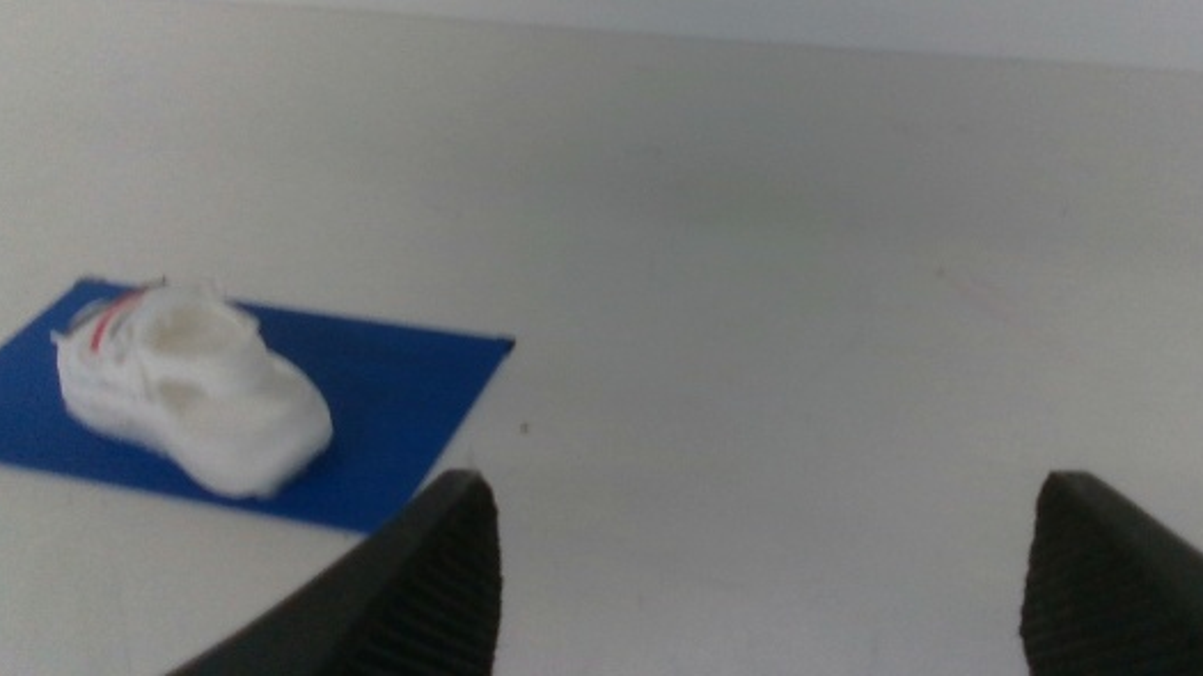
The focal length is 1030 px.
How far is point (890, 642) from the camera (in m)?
0.28
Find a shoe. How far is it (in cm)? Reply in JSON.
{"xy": [193, 395], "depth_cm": 32.9}
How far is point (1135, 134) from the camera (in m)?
0.52
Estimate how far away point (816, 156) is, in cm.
51.1
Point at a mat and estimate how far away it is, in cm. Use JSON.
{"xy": [404, 402], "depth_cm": 37.6}
